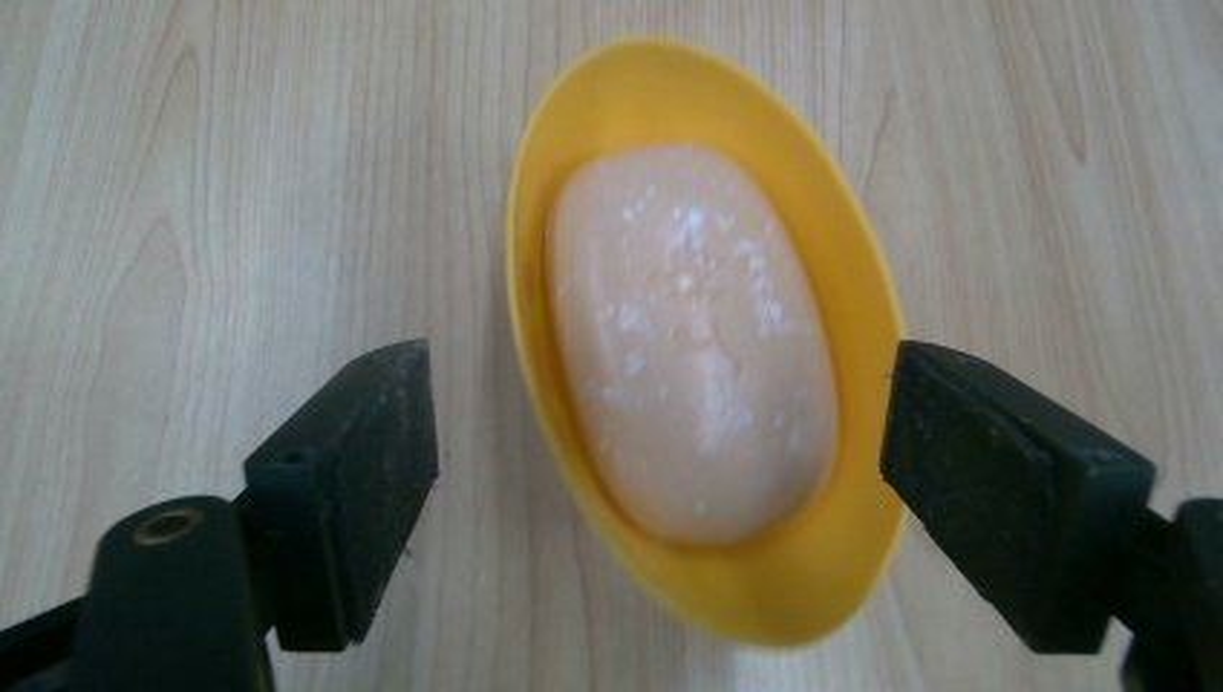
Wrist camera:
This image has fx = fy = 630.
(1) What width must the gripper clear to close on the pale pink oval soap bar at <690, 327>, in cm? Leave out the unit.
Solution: 6
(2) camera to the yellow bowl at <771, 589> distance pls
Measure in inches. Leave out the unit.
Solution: 5
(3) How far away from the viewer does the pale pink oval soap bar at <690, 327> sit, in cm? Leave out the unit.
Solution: 13
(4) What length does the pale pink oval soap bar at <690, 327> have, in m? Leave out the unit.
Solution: 0.09
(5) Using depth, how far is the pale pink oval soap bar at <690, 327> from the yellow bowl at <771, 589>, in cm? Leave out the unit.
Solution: 5
